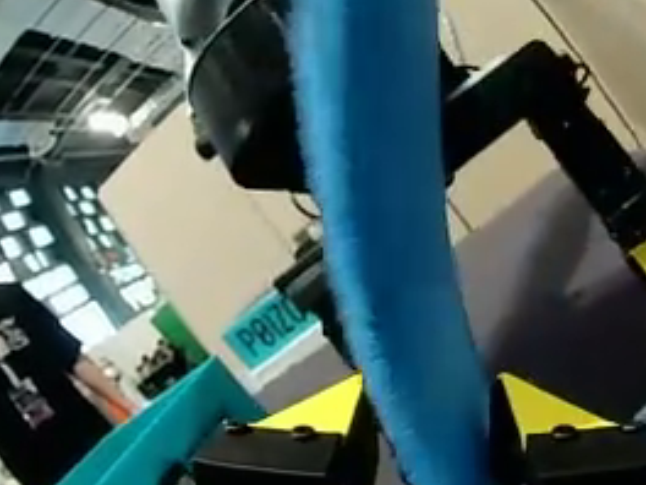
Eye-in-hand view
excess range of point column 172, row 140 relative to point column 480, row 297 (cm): 191.7
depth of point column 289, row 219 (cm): 246.5
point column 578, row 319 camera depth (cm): 38.5
